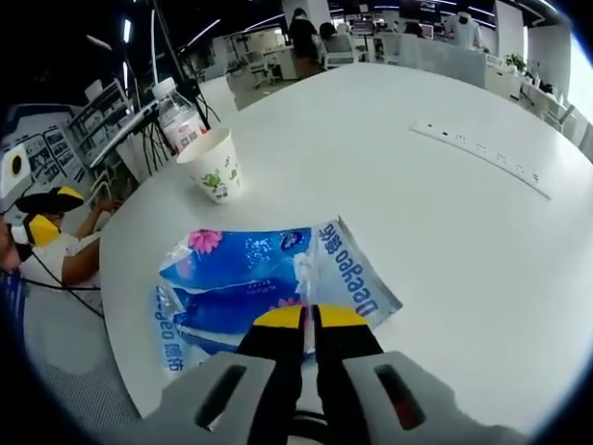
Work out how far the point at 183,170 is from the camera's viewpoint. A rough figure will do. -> 36 centimeters
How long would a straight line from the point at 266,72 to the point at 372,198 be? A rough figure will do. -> 465 centimeters
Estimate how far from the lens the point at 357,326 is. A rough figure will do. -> 7 centimeters
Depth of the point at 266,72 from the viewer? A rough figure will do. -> 349 centimeters
